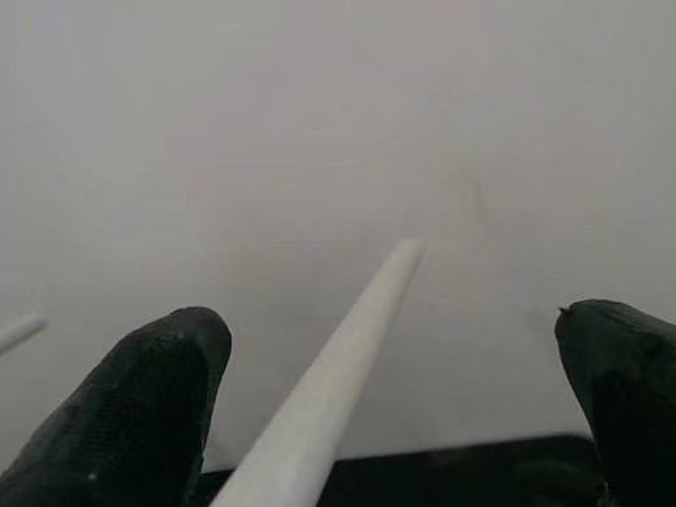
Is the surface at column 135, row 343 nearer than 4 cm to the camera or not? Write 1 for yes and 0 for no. 0
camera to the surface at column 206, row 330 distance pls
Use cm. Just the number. 9.0
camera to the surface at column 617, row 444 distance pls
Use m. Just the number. 0.078
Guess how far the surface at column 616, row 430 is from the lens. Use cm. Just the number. 7.8
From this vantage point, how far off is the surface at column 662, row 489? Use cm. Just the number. 6.8
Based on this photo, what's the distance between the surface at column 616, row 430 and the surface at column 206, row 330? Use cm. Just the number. 6.6
